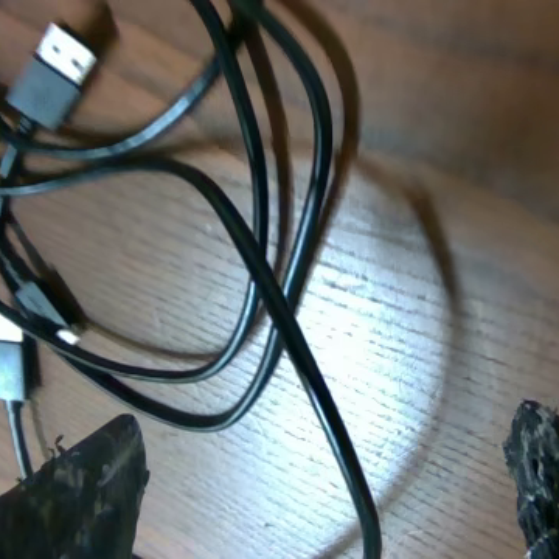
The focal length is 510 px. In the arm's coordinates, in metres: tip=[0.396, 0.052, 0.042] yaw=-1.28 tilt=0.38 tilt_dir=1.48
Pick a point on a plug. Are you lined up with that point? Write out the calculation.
Plug: pixel (44, 93)
Spot straight below the gripper: (380, 350)
Gap right in the image ≈ -0.102 m
Gap up in the image ≈ 0.070 m
Image right, in the arm's axes = (cos(yaw), sin(yaw)) = (cos(-1.28), sin(-1.28)) = (0.287, -0.958)
Image up, in the arm's axes = (-sin(yaw), cos(yaw)) = (0.958, 0.287)
Move = gap right × image right + gap up × image up = -0.102 × (0.287, -0.958) + 0.070 × (0.958, 0.287) = (0.038, 0.118) m
Target = tip + move = (0.396, 0.052) + (0.038, 0.118) = (0.434, 0.170) m
Distance to move = √(0.038² + 0.118²) = 0.124 m
Lined up (within 0.02 m)? 0.124 ≥ 0.02, so no
